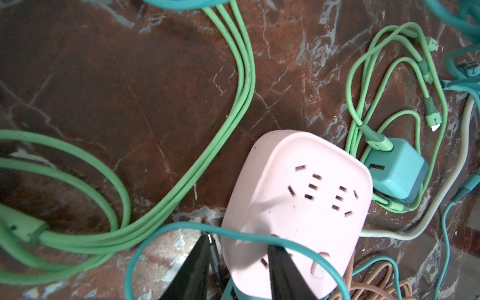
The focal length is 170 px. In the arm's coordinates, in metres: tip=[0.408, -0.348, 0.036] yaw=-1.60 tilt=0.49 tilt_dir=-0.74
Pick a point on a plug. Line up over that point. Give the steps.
Plug: pixel (432, 114)
Where the gripper would land: (237, 246)
Error right in the picture ≈ 0.229 m
Error up in the picture ≈ 0.078 m
Picture right, in the arm's axes = (cos(yaw), sin(yaw)) = (cos(-1.60), sin(-1.60)) = (-0.029, -1.000)
Picture up, in the arm's axes = (-sin(yaw), cos(yaw)) = (1.000, -0.029)
Move = error right × picture right + error up × picture up = 0.229 × (-0.029, -1.000) + 0.078 × (1.000, -0.029) = (0.071, -0.231) m
Goal = tip + move = (0.408, -0.348) + (0.071, -0.231) = (0.479, -0.579) m
Length of the move = √(0.071² + (-0.231)²) = 0.242 m
Lined up already (within 0.02 m)? 0.242 ≥ 0.02, so no
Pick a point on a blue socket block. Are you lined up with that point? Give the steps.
Blue socket block: pixel (399, 167)
Where the gripper would land: (237, 246)
Error right in the picture ≈ 0.143 m
Error up in the picture ≈ 0.032 m
Picture right, in the arm's axes = (cos(yaw), sin(yaw)) = (cos(-1.60), sin(-1.60)) = (-0.029, -1.000)
Picture up, in the arm's axes = (-sin(yaw), cos(yaw)) = (1.000, -0.029)
Move = error right × picture right + error up × picture up = 0.143 × (-0.029, -1.000) + 0.032 × (1.000, -0.029) = (0.028, -0.144) m
Goal = tip + move = (0.408, -0.348) + (0.028, -0.144) = (0.436, -0.492) m
Length of the move = √(0.028² + (-0.144)²) = 0.147 m
Lined up (within 0.02 m)? 0.147 ≥ 0.02, so no
